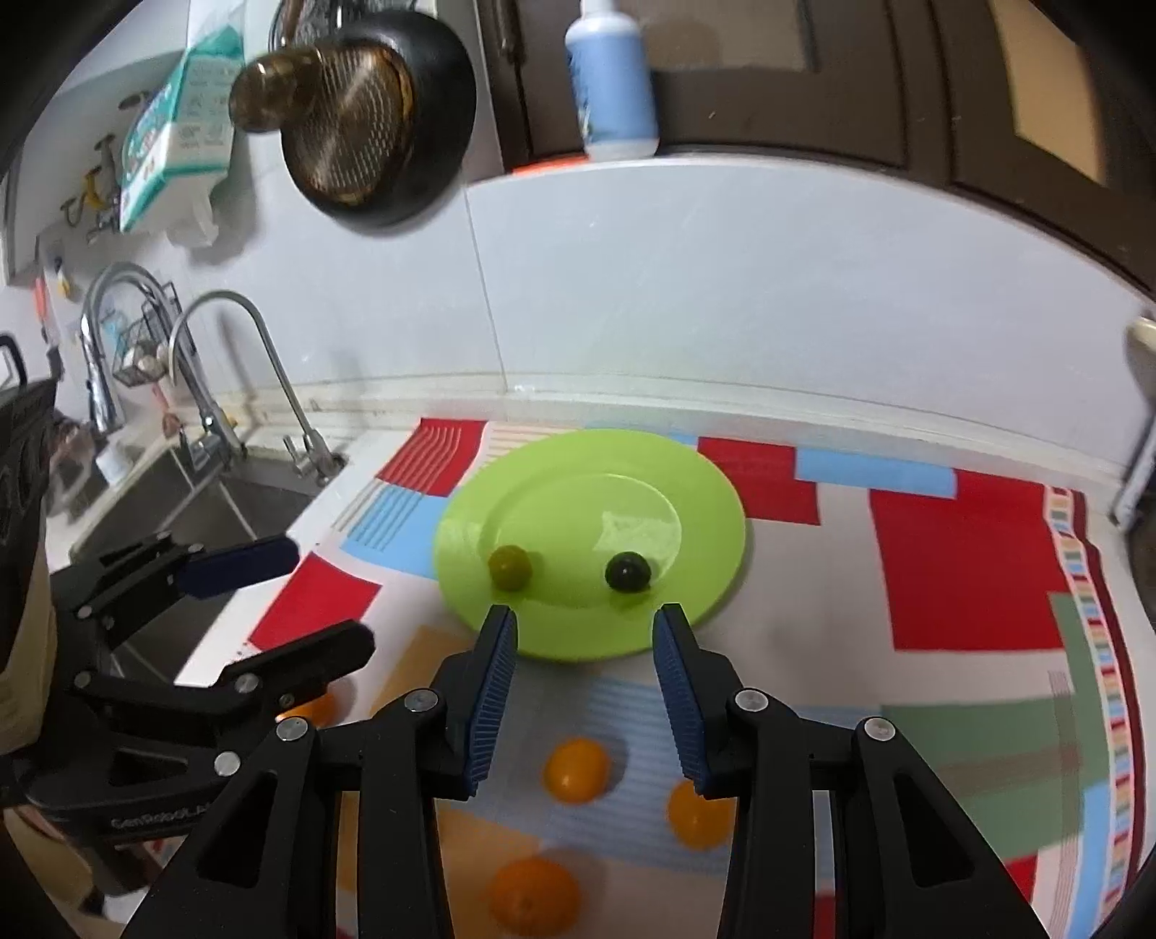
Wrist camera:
If a radar at the camera scanned the scene, which of the dark fruit @ (628, 572) or the orange fruit @ (576, 774) would give the shorter echo delay?
=> the orange fruit
The left gripper takes the orange fruit @ (576, 774) and the right gripper takes the green plate @ (584, 497), both held across their width. Which gripper is opened further, right arm or left arm?
=> right arm
Which would be less likely to stick out past the edges of a small coaster if placed on it, the orange fruit @ (576, 774) or the green plate @ (584, 497)?
=> the orange fruit
